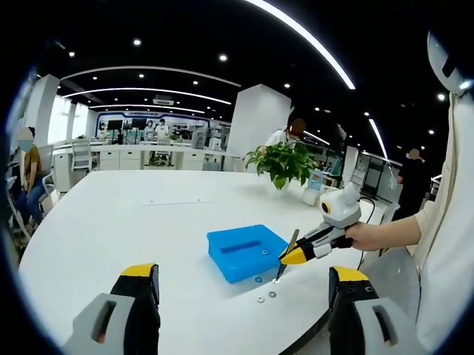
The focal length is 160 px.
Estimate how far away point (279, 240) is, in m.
0.370
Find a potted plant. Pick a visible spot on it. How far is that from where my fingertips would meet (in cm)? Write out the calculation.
Where the fingertips would meet: at (249, 264), depth ≈ 11.6 cm
Potted plant: at (285, 163), depth ≈ 74.1 cm
Ahead = object depth - fingertip depth = 74.1 - 11.6 = 62.5 cm
Right of the fingertips ≈ 19.1 cm
Down from the fingertips ≈ -19.4 cm
Distance = √(ahead² + right² + down²) = √(62.5² + 19.1² + (-19.4)²) = 68.2 cm
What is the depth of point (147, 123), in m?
4.099
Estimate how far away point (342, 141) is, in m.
1.797
